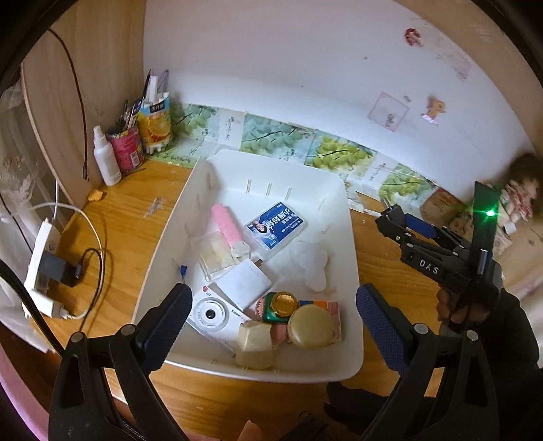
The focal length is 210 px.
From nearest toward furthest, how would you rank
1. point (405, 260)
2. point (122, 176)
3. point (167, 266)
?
1. point (405, 260)
2. point (167, 266)
3. point (122, 176)

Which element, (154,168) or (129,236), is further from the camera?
(154,168)

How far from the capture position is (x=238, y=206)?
0.374 metres

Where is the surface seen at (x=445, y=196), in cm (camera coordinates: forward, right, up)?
(44.0, 50.1, 8.9)

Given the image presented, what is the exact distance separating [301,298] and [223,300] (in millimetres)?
115

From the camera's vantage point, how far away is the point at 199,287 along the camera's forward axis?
0.890 feet

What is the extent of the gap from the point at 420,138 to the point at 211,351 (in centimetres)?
56.4

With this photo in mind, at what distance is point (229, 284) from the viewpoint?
26.3 cm

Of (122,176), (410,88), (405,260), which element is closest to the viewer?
(405,260)

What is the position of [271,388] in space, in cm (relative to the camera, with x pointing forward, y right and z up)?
(21.5, 0.0, -21.3)

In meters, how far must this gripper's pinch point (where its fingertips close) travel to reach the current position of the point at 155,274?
0.152

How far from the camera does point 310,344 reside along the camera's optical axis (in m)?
0.196

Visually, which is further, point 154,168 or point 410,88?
point 154,168

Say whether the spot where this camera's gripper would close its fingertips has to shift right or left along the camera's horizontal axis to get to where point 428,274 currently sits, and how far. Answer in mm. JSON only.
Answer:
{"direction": "right", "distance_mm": 153}

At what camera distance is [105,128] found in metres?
0.280

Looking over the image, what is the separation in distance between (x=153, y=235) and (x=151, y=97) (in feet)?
0.930

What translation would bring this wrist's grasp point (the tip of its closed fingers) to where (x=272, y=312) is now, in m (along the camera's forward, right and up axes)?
(0.102, 0.001, -0.067)

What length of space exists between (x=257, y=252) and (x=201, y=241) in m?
0.090

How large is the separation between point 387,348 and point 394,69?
43.6 centimetres

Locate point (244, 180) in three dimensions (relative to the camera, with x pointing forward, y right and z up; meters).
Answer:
(0.374, -0.049, 0.086)

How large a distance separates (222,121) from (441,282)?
0.492 m

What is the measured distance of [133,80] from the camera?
0.302 meters

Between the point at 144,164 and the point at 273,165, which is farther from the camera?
the point at 144,164

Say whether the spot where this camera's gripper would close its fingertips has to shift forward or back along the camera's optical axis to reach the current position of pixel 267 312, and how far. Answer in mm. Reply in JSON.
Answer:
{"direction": "forward", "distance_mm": 104}

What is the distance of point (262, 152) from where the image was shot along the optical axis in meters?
0.476

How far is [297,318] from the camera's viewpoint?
21.1 centimetres

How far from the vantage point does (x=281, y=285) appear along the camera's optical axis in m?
0.303
